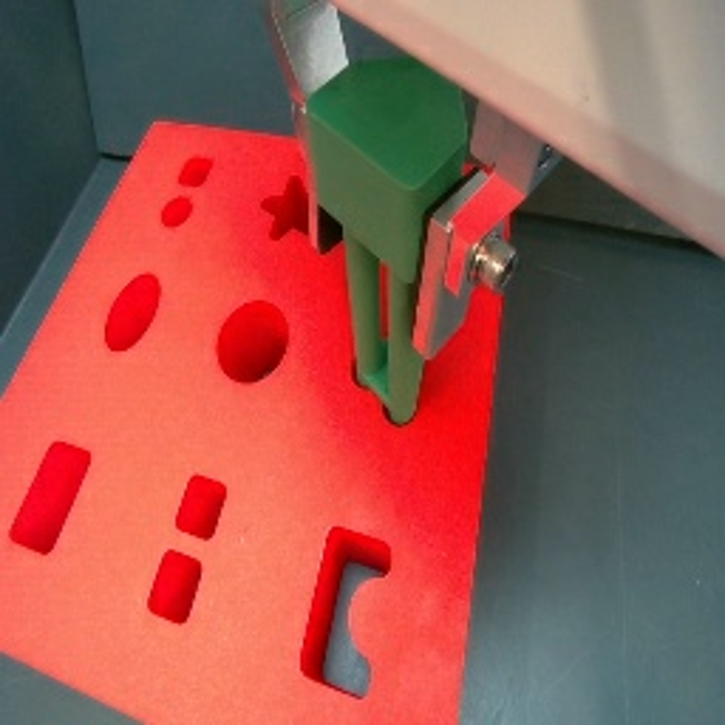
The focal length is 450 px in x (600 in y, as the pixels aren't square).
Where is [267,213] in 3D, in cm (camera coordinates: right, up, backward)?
(-4.7, 6.3, -24.3)

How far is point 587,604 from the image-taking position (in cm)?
20.1

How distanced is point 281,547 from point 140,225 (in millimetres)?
164

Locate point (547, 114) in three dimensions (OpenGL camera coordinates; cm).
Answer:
(3.2, 3.1, -7.2)

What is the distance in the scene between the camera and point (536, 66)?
0.070m

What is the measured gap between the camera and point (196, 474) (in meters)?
0.191

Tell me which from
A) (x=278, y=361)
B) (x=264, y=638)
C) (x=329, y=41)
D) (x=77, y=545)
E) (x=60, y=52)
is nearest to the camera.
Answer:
(x=329, y=41)

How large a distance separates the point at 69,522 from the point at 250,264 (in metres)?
0.121

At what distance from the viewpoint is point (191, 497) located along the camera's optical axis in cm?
19.1

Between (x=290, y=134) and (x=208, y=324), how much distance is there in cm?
14.3

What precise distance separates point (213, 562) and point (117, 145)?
289mm

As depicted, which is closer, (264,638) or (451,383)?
(264,638)

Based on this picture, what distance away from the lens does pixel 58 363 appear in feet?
0.720

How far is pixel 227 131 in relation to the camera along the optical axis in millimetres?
271

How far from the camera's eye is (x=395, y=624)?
162mm

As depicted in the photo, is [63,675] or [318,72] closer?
[318,72]

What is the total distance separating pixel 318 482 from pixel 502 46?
0.141 metres

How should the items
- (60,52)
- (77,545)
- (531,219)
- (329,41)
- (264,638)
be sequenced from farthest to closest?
(60,52)
(531,219)
(77,545)
(264,638)
(329,41)

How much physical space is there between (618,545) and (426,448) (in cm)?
10.6

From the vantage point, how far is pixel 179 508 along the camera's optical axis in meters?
0.186

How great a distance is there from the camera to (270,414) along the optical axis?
0.652 feet

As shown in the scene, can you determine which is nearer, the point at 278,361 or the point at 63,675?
the point at 63,675

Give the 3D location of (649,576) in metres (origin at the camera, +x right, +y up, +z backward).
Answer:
(0.137, -0.073, -0.203)
